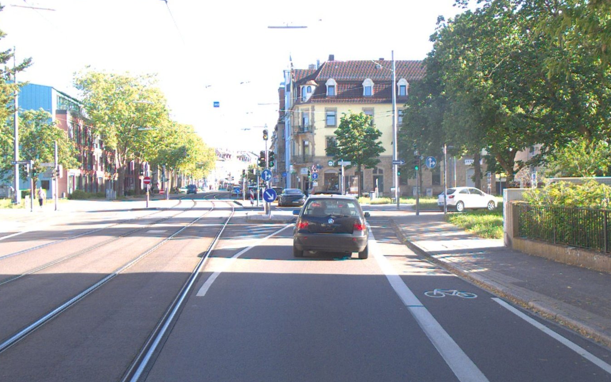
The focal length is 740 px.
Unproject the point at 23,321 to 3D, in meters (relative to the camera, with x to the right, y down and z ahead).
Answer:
(-3.30, 1.45, 8.72)

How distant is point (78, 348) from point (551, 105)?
21412 millimetres

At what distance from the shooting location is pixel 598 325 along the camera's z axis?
819 centimetres

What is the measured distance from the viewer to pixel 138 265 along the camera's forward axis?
1483 cm

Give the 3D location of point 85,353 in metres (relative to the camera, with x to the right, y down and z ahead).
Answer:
(-2.02, 1.43, 6.84)

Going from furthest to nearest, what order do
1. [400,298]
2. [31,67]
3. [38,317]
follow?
[31,67], [400,298], [38,317]

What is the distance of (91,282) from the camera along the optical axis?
39.9 feet

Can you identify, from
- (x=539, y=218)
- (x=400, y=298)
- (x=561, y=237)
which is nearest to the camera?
(x=400, y=298)

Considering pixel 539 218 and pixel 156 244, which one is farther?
pixel 156 244

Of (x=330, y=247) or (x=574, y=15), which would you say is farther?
(x=330, y=247)

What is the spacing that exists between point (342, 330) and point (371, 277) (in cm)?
489

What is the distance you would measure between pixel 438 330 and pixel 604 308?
250 centimetres

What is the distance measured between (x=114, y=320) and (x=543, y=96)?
24.8 meters

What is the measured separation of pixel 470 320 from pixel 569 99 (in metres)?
17.6

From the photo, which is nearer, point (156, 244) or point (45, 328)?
point (45, 328)

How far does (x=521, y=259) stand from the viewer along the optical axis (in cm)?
1510

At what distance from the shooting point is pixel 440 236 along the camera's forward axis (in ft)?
73.3

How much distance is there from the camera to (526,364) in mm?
6656

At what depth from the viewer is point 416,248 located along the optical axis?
1963 cm

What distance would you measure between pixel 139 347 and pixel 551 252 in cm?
1063

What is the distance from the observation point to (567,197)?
15.0 meters

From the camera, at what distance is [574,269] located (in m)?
13.1

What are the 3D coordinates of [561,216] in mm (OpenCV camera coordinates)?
(5206, 481, 14821)
